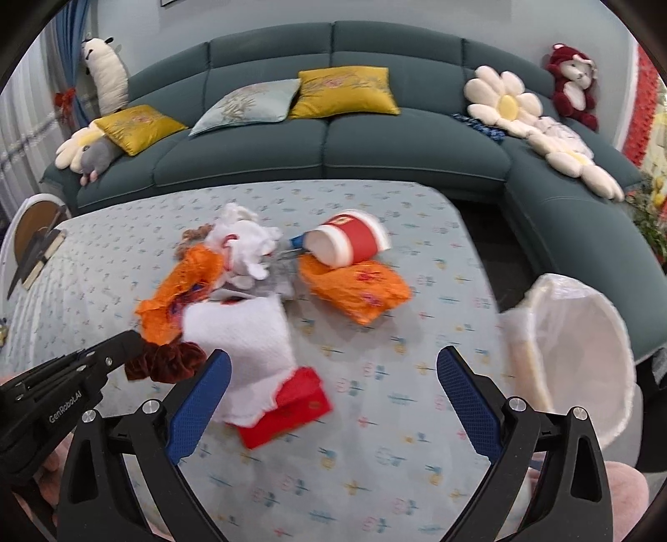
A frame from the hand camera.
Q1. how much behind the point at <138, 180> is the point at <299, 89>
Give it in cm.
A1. 14.9 cm.

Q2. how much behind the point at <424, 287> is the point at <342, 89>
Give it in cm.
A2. 52.6 cm.

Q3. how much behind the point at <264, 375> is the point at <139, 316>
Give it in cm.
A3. 5.1 cm.

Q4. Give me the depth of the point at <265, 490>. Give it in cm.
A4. 16.5 cm.

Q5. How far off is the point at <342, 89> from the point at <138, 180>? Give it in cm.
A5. 93.3 cm.

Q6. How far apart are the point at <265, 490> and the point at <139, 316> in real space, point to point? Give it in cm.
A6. 24.9 cm.

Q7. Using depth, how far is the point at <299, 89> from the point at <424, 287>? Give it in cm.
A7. 114.4 cm.

